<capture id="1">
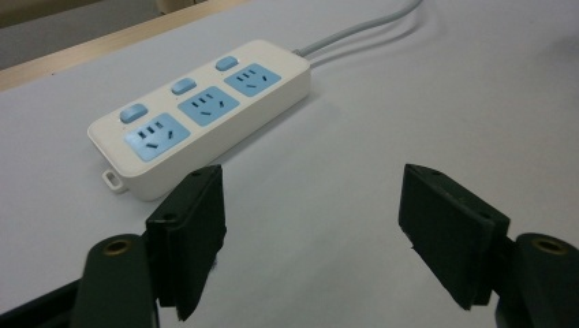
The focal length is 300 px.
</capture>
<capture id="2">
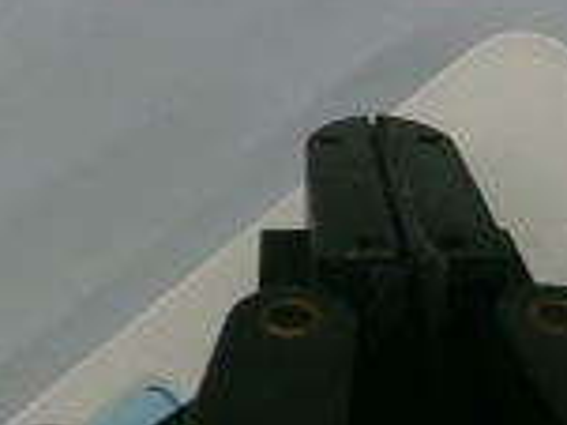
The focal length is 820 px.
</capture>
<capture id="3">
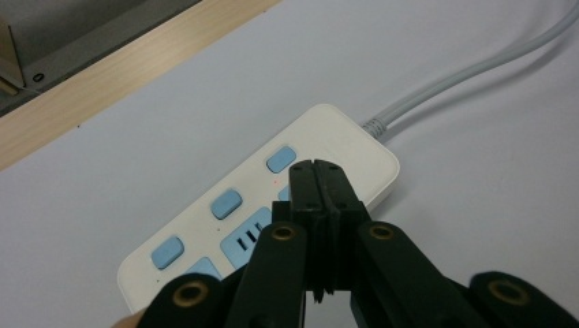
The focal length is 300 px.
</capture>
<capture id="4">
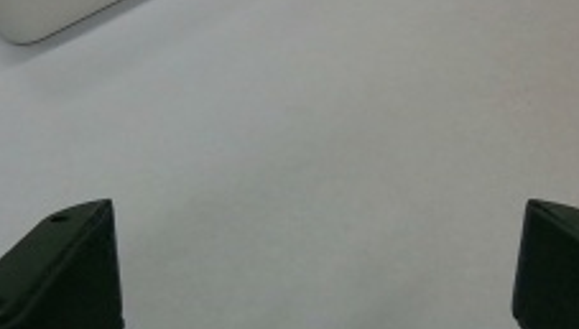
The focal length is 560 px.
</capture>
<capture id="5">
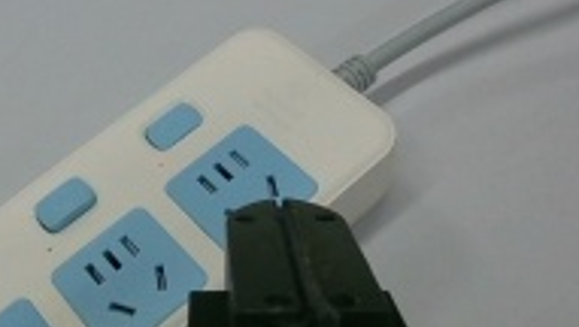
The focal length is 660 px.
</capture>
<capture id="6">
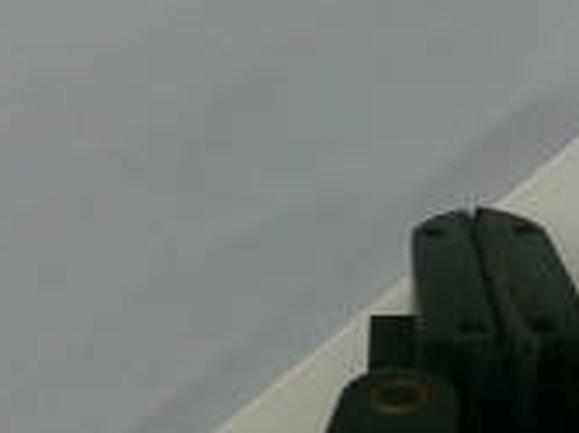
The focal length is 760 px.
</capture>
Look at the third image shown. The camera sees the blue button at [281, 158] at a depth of 184 millimeters.
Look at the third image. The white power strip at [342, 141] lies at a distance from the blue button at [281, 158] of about 39 millimeters.
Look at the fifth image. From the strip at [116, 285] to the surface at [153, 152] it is 46 millimeters.
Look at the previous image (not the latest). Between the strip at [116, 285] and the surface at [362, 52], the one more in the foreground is the strip at [116, 285].
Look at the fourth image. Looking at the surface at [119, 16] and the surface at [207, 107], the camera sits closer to the surface at [207, 107].
